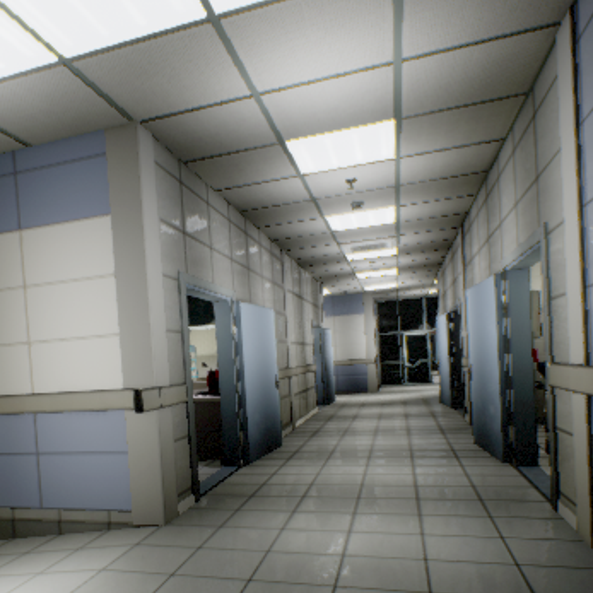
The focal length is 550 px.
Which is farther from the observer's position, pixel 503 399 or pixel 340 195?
pixel 340 195

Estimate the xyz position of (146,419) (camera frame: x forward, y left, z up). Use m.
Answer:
(4.26, 1.24, -1.01)

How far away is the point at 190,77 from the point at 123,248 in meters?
1.36

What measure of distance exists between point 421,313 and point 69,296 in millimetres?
18325

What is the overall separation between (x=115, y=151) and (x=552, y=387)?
3826 mm

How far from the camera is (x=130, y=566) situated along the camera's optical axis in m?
3.25

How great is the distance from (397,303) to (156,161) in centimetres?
1768

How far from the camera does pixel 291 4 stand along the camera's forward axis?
11.2ft

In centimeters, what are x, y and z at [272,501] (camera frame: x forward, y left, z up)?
(485, 23, -190)

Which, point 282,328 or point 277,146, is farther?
point 282,328

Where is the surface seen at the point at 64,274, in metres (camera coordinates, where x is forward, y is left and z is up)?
(4.55, 2.02, 0.19)

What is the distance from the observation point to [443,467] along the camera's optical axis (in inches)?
243

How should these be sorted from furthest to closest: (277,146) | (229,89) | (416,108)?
1. (277,146)
2. (416,108)
3. (229,89)

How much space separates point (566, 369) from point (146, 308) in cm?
304

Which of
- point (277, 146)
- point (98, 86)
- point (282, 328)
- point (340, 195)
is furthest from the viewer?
point (282, 328)

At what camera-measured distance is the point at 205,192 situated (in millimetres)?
6213

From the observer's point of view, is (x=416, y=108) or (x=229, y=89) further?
(x=416, y=108)

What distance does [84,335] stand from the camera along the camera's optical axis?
14.6 ft

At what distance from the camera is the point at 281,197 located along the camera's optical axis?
23.2 feet

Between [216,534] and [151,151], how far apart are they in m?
3.20

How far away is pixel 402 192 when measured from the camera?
749 cm

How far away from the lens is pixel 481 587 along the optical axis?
297 cm

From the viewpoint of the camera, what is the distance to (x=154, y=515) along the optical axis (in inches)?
164
